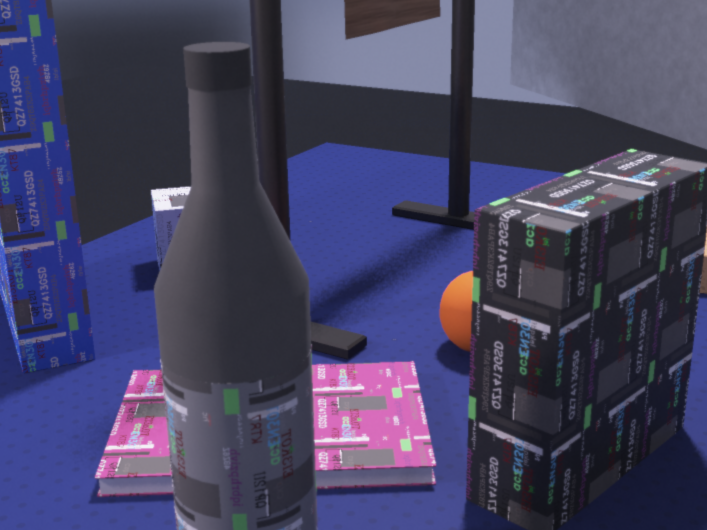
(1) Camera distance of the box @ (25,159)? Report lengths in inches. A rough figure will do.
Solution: ~30 inches
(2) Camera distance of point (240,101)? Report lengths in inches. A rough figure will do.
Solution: ~18 inches
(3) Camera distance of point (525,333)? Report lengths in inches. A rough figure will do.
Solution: ~22 inches
